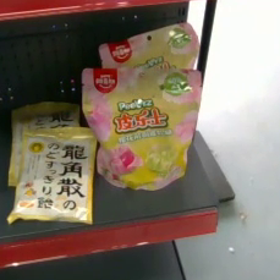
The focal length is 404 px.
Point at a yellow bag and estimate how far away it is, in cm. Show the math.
Pixel: (60, 175)
Edge pixels: (21, 174), (93, 178)
Size in the image = √((93 − 21)² + (178 − 174)²) = 72 px
Physical size ≈ 12.0 cm
Distance from the camera = focal length × physical size / size in the image = 404 × 12.0 / 72 = 67.3 cm
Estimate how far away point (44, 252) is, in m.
0.636
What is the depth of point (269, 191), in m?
1.294
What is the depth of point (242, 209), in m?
1.250
